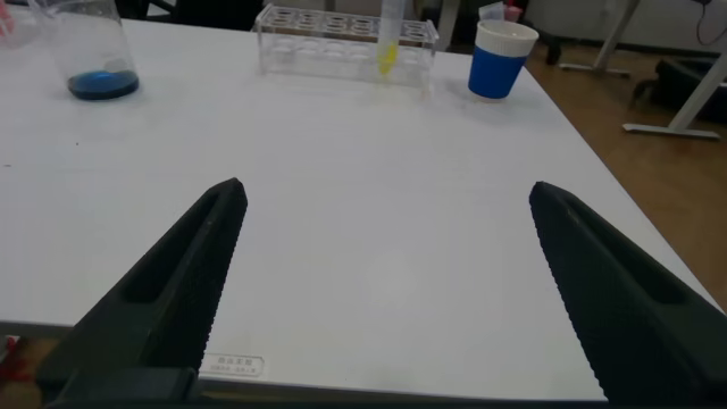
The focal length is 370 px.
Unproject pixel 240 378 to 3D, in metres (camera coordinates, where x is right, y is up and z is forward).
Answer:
(-0.069, -0.098, 0.211)

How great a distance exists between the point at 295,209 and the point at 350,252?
6.6 centimetres

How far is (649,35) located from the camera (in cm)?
319.0

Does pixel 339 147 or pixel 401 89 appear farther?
pixel 401 89

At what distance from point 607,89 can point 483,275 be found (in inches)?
113.54

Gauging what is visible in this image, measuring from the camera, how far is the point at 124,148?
362 millimetres

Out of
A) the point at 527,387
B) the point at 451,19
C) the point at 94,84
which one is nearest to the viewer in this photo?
the point at 527,387

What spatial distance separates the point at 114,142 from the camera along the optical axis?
368 mm

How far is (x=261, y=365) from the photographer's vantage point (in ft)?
0.720

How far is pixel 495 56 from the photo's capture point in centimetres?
46.8

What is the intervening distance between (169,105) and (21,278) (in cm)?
25.0

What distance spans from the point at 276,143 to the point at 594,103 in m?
2.546

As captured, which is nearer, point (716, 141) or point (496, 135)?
point (496, 135)

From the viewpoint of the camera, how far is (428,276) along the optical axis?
28.2cm

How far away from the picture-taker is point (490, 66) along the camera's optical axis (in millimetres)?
481

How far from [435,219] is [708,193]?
81.91 inches

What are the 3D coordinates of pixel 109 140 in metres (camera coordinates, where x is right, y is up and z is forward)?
(-0.253, 0.069, 0.369)

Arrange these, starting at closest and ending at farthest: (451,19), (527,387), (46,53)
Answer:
(527,387), (46,53), (451,19)

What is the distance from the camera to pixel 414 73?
526 millimetres

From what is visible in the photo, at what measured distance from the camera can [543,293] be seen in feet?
0.917

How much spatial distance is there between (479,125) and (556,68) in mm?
2752

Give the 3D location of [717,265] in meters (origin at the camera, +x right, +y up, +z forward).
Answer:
(1.334, -0.213, 1.367)

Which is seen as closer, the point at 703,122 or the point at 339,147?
the point at 339,147
